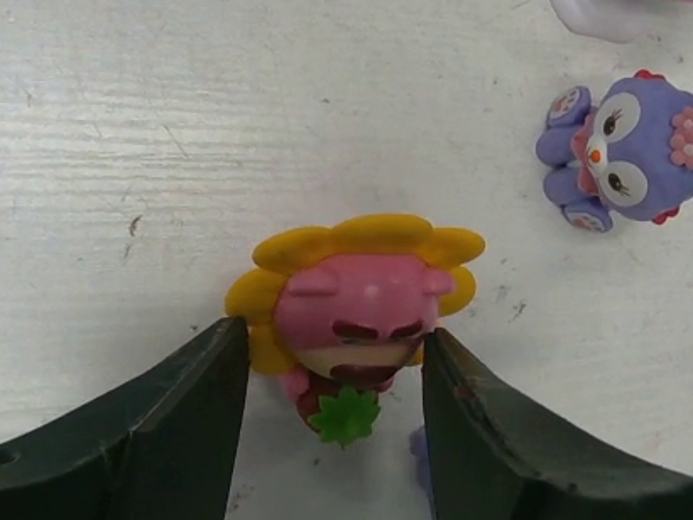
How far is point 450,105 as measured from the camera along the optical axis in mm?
196

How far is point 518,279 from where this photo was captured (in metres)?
0.202

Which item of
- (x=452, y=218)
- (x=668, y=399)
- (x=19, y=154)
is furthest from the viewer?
(x=668, y=399)

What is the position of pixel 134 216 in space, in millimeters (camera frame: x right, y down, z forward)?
(-55, -11, 172)

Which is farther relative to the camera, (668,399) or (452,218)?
(668,399)

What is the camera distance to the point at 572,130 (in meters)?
0.193

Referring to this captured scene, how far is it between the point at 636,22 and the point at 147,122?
154 mm

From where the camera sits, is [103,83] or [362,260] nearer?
[362,260]

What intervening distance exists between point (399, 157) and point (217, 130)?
5.2 centimetres

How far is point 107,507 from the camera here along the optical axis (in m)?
0.070

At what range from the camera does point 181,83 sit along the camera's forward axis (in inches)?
6.92

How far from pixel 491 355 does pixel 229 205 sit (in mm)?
89

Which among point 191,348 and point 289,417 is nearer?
point 191,348

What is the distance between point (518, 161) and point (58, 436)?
0.157 m

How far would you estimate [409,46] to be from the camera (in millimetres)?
193

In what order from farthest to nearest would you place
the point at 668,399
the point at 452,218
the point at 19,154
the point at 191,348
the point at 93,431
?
the point at 668,399 > the point at 452,218 > the point at 19,154 > the point at 191,348 > the point at 93,431

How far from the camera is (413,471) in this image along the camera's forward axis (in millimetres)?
193

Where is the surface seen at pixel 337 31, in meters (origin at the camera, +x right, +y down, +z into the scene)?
(-0.003, -0.064, 0.187)

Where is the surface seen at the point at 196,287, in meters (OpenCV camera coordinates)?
(-0.040, 0.007, 0.177)

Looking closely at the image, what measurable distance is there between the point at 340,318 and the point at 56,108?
0.303 feet

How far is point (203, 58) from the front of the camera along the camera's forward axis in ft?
0.582

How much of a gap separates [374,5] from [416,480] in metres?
0.138

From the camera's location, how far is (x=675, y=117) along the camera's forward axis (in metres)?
0.153
